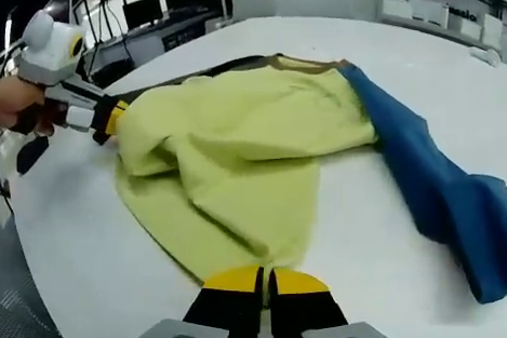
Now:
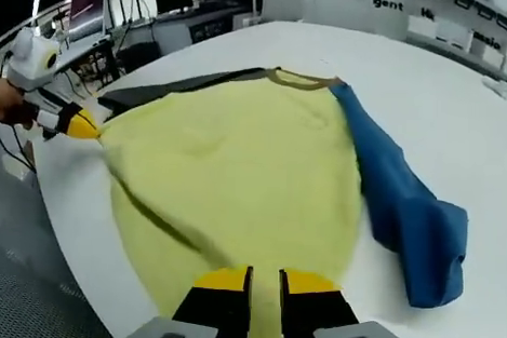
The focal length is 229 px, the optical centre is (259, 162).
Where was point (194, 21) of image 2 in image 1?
[165, 32]
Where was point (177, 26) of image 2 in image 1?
[150, 39]
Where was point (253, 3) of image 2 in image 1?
[223, 7]
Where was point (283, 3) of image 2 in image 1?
[254, 2]
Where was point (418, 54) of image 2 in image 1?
[403, 33]
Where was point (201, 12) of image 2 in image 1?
[172, 22]
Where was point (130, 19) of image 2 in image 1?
[101, 40]
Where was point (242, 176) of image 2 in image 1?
[257, 185]
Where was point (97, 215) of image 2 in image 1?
[84, 257]
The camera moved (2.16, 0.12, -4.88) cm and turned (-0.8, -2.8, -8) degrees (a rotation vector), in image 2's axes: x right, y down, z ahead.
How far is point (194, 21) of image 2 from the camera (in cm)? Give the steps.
Match in image 1: (165, 32)
Lens distortion: too large to triangulate
Depth by eye ≈ 185.2 cm
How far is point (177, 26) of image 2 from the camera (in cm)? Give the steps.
Match in image 1: (150, 39)
Lens distortion: too large to triangulate
Depth by eye ≈ 187.1 cm
